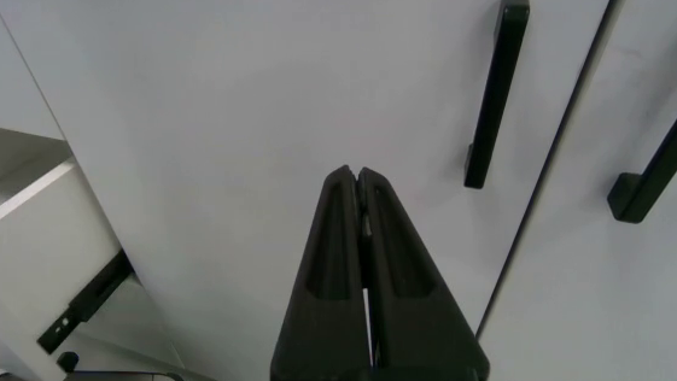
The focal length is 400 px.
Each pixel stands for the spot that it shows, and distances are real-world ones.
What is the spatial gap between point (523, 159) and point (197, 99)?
0.669 ft

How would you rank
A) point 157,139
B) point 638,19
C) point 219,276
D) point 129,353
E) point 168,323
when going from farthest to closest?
point 129,353 > point 168,323 > point 219,276 > point 157,139 > point 638,19

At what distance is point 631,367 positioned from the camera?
29.1cm

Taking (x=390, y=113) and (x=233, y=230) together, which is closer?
(x=390, y=113)

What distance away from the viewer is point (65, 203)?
38.1cm

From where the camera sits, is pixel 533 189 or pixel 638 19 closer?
pixel 638 19

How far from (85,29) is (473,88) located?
0.249 metres

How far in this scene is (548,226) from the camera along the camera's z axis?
237 millimetres

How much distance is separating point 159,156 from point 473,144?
0.237m

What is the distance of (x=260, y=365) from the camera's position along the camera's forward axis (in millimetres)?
502

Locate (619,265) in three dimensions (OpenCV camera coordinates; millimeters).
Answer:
(171, 46, 239)

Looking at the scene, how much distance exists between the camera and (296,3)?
0.646ft

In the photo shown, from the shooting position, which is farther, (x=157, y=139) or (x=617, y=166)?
(x=157, y=139)

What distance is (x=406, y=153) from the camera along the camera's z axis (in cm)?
23.2

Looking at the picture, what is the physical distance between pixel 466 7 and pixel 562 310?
219mm

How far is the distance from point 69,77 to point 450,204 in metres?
0.292

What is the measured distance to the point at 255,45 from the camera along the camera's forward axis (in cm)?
22.0

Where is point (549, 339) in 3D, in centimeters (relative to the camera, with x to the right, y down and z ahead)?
(16.1, 11.4, 29.9)

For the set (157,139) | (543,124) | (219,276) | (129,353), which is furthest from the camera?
(129,353)

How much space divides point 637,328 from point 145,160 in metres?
0.383

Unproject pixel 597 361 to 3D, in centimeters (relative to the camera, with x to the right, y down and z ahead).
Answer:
(19.6, 12.9, 29.7)

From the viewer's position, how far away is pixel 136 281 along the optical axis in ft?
1.553

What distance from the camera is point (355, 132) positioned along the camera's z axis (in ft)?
0.767
